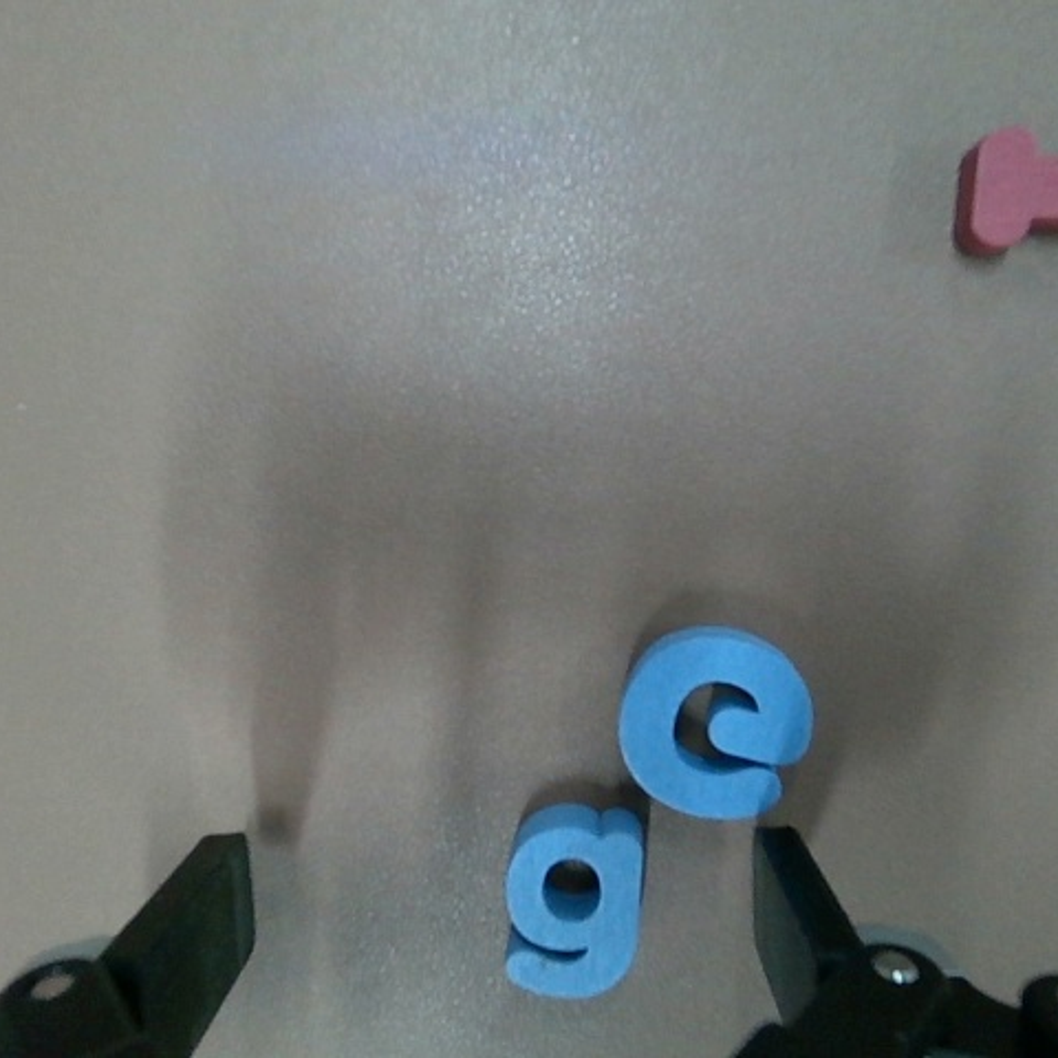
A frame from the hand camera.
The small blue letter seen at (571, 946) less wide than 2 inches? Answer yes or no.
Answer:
yes
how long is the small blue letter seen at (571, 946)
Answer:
Approximately 1.3 inches.
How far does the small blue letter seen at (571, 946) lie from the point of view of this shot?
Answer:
Somewhere near 5.8 inches.
